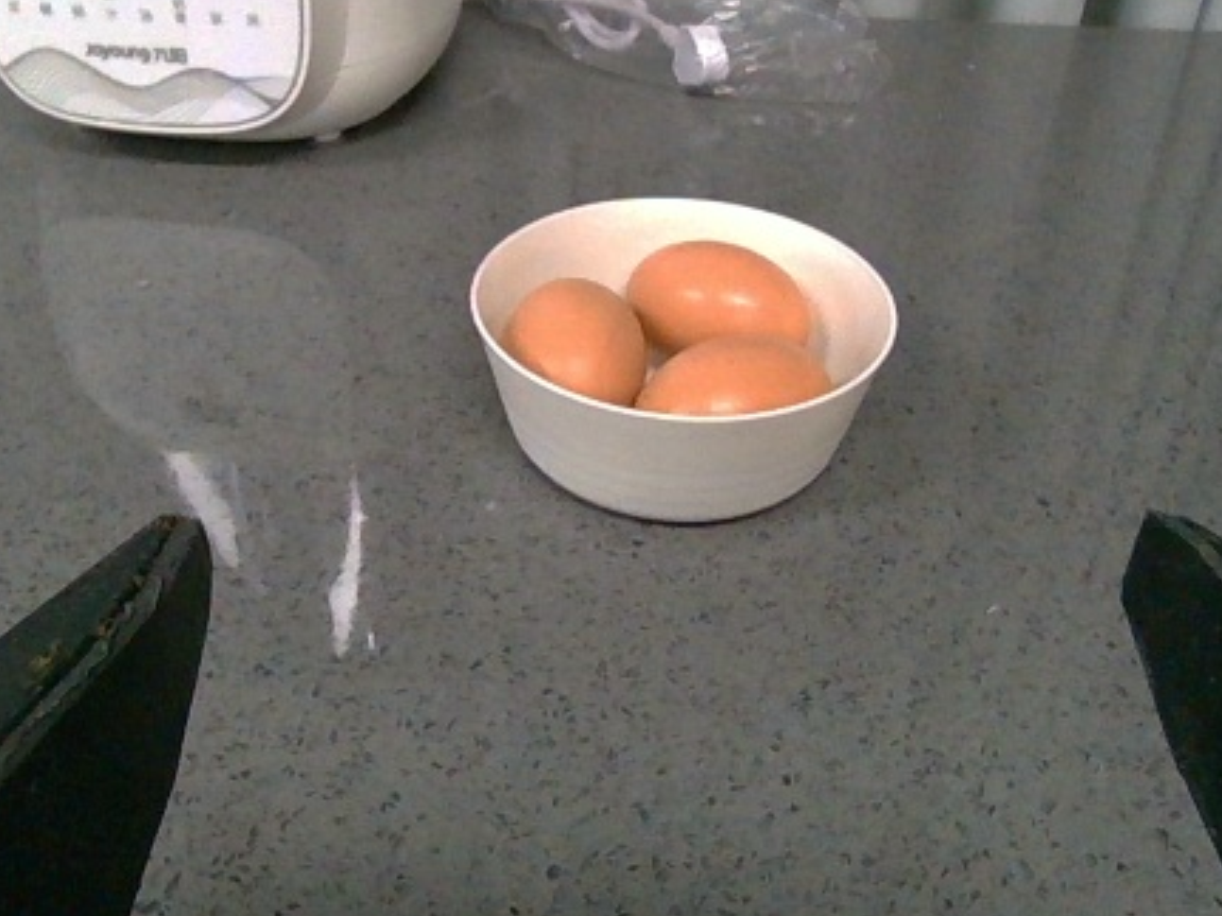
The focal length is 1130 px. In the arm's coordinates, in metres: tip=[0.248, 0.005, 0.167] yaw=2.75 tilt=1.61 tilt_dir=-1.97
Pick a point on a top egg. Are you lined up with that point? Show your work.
Top egg: pixel (696, 293)
Going straight down, the gripper lands: below the image
Offset right in the image ~ 0.032 m
Offset up in the image ~ 0.221 m
Image right, in the arm's axes = (cos(yaw), sin(yaw)) = (cos(2.75), sin(2.75)) = (-0.924, 0.382)
Image up, in the arm's axes = (-sin(yaw), cos(yaw)) = (-0.382, -0.924)
Move = offset right * image right + offset up * image up = 0.032 * (-0.924, 0.382) + 0.221 * (-0.382, -0.924) = (-0.114, -0.192) m
New position = tip + move = (0.248, 0.005) + (-0.114, -0.192) = (0.134, -0.187) m
Distance to move = sqrt((-0.114)**2 + (-0.192)**2) = 0.223 m
Lined up (within 0.02 m)? 0.223 >= 0.02, so no
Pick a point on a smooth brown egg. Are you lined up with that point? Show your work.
Smooth brown egg: pixel (574, 330)
Going straight down, the gripper lands: below the image
Offset right in the image ~ -0.004 m
Offset up in the image ~ 0.193 m
Image right, in the arm's axes = (cos(yaw), sin(yaw)) = (cos(2.75), sin(2.75)) = (-0.924, 0.382)
Image up, in the arm's axes = (-sin(yaw), cos(yaw)) = (-0.382, -0.924)
Move = offset right * image right + offset up * image up = -0.004 * (-0.924, 0.382) + 0.193 * (-0.382, -0.924) = (-0.070, -0.180) m
New position = tip + move = (0.248, 0.005) + (-0.070, -0.180) = (0.178, -0.175) m
Distance to move = sqrt((-0.070)**2 + (-0.180)**2) = 0.193 m
Lined up (within 0.02 m)? 0.193 >= 0.02, so no
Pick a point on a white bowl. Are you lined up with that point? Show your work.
White bowl: pixel (662, 466)
Going straight down, the gripper lands: below the image
Offset right in the image ~ 0.017 m
Offset up in the image ~ 0.153 m
Image right, in the arm's axes = (cos(yaw), sin(yaw)) = (cos(2.75), sin(2.75)) = (-0.924, 0.382)
Image up, in the arm's axes = (-sin(yaw), cos(yaw)) = (-0.382, -0.924)
Move = offset right * image right + offset up * image up = 0.017 * (-0.924, 0.382) + 0.153 * (-0.382, -0.924) = (-0.074, -0.135) m
New position = tip + move = (0.248, 0.005) + (-0.074, -0.135) = (0.174, -0.130) m
Distance to move = sqrt((-0.074)**2 + (-0.135)**2) = 0.154 m
Lined up (within 0.02 m)? 0.154 >= 0.02, so no
